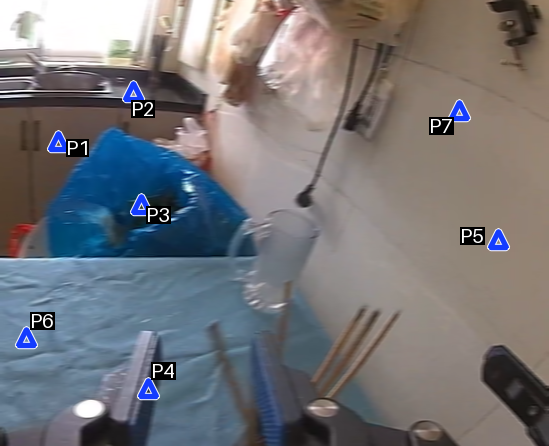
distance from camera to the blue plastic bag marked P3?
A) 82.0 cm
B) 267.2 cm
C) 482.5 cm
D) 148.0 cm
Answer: A
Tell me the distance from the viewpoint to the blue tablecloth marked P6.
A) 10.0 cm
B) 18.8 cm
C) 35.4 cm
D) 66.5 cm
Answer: C
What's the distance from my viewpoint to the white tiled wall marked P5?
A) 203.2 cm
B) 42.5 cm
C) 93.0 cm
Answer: B
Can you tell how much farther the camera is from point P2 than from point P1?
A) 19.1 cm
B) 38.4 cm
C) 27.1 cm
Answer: A
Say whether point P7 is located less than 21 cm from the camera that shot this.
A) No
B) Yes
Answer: A
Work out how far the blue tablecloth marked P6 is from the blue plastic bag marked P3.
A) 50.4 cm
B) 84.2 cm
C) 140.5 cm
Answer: A
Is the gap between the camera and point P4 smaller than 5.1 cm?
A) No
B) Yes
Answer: A
